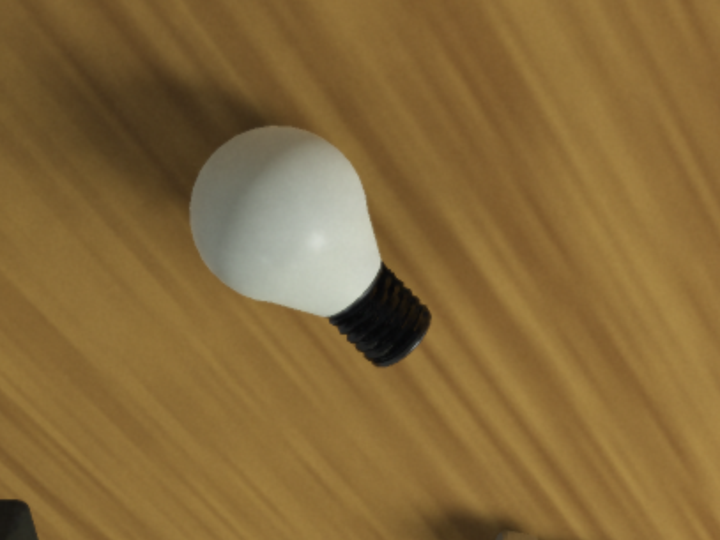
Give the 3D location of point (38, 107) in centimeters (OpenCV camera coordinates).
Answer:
(-5.4, -2.7, 17.2)

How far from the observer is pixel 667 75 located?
15.7 cm

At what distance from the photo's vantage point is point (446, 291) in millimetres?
184

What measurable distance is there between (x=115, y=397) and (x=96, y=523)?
0.039m

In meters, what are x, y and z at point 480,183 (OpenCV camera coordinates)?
(0.021, -0.015, 0.171)

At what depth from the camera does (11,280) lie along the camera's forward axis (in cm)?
19.3

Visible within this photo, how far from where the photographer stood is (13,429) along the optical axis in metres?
0.214

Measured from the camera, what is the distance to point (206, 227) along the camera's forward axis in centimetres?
15.3

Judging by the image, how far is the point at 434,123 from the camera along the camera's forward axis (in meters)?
0.166

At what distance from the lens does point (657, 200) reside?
0.169m

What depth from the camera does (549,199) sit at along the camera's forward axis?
17.1 cm
